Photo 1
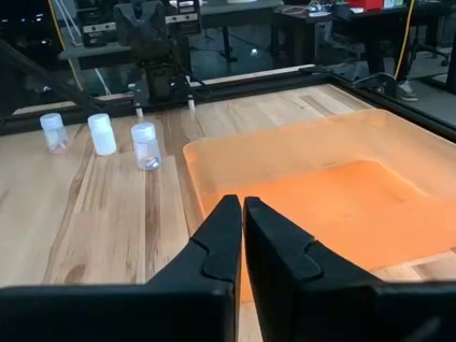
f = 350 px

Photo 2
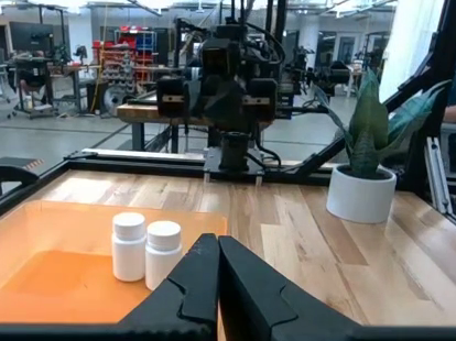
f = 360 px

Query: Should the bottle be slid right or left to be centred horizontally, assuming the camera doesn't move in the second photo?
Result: right
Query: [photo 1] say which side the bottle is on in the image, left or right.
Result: left
